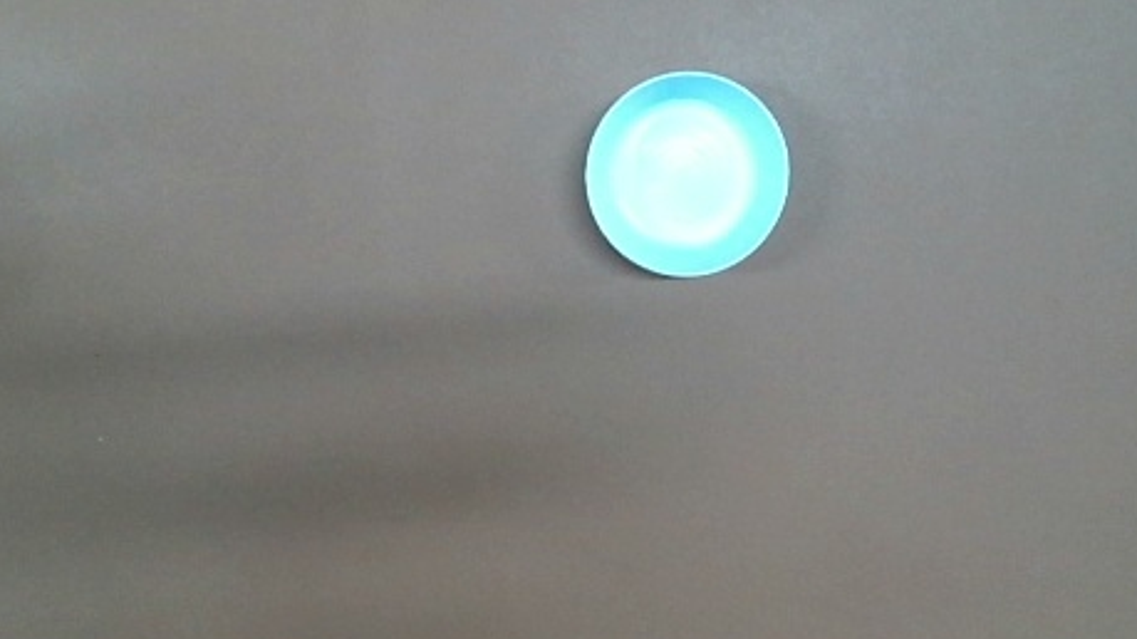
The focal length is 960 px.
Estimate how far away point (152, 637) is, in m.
0.689
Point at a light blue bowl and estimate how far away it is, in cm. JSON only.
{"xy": [687, 162], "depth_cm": 60.3}
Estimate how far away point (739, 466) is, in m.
0.643
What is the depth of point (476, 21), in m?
0.592
